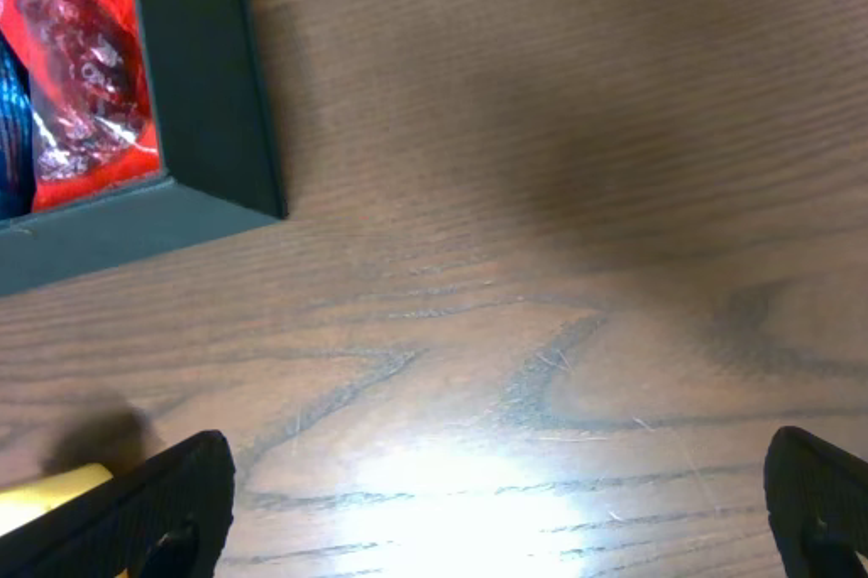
- Swinging the camera right or left: which one points it more at the red candy bag located at (63, 10)?
- left
- Is the strip of image to the left of the red candy bag located at (63, 10) narrower than the strip to its right?
- yes
